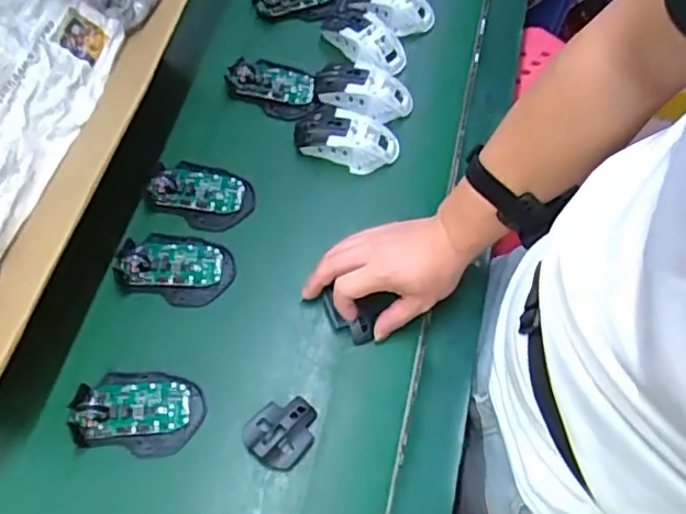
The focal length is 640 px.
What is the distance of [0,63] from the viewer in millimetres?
581

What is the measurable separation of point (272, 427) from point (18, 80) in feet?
1.309

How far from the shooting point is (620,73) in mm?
446

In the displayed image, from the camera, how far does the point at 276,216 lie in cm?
70.5

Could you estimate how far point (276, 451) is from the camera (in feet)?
1.858

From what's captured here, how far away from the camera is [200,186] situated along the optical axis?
0.688m

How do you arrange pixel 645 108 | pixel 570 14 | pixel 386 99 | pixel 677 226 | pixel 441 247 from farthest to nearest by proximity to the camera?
pixel 570 14, pixel 386 99, pixel 441 247, pixel 645 108, pixel 677 226

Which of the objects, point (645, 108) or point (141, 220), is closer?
point (645, 108)

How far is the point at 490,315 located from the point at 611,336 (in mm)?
282

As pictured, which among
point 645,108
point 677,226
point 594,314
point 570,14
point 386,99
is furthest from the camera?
point 570,14

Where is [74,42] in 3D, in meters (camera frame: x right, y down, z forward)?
(-0.271, -0.217, 0.637)

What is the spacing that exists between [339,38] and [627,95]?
1.335ft

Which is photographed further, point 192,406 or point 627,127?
point 192,406

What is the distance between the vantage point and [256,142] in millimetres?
720

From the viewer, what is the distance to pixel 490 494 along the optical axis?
57.5 cm

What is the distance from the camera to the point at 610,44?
1.438ft

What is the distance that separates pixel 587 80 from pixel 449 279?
20.7cm

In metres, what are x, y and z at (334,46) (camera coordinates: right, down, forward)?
(-0.010, -0.259, 0.778)

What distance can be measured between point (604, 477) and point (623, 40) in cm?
28.6

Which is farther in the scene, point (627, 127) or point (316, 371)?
point (316, 371)

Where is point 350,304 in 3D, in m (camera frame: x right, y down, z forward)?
(0.007, 0.045, 0.601)

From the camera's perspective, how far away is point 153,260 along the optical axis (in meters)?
0.641

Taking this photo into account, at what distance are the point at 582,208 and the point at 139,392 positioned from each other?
412 mm
